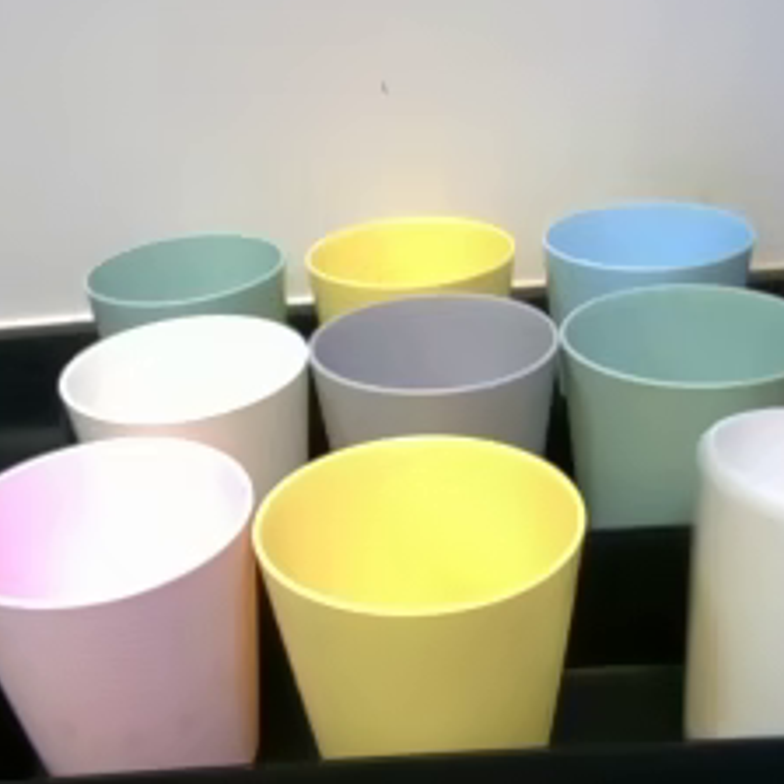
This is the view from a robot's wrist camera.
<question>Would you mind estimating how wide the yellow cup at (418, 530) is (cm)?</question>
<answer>around 7.4 centimeters</answer>
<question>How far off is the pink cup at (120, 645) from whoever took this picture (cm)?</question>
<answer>around 27.9 centimeters</answer>
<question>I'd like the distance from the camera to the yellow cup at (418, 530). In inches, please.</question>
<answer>around 13.7 inches</answer>
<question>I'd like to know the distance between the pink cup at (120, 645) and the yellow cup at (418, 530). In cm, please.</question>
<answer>around 10.7 centimeters</answer>
